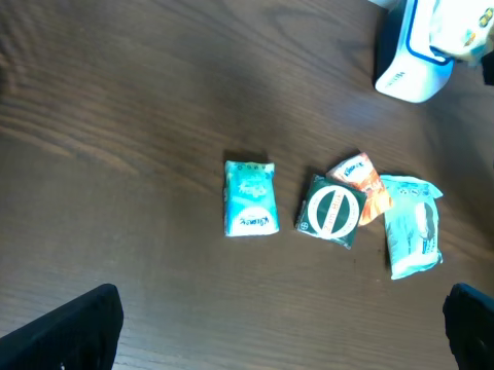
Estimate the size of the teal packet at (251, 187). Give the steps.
Actual size: about 7.2 cm
Edge pixels: (251, 162), (251, 234)
Size in pixels = 234 - 162 = 72 px
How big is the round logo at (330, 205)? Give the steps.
Actual size: about 5.6 cm
Edge pixels: (325, 187), (341, 237)
Size in pixels = sqrt((341 - 325)^2 + (237 - 187)^2) = 52 px
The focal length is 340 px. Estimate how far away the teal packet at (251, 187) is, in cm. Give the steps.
Depth = focal length * actual size / size in pixels = 340 * 7.2 / 72 = 34.0 cm
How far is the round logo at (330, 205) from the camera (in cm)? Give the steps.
Depth = focal length * actual size / size in pixels = 340 * 5.6 / 52 = 36.6 cm
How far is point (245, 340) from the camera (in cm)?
33.3
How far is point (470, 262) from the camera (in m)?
0.457
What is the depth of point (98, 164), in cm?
32.1
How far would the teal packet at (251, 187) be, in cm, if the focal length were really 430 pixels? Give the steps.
Depth = focal length * actual size / size in pixels = 430 * 7.2 / 72 = 43.0 cm
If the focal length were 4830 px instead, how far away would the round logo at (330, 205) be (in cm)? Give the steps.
Depth = focal length * actual size / size in pixels = 4830 * 5.6 / 52 = 520.2 cm
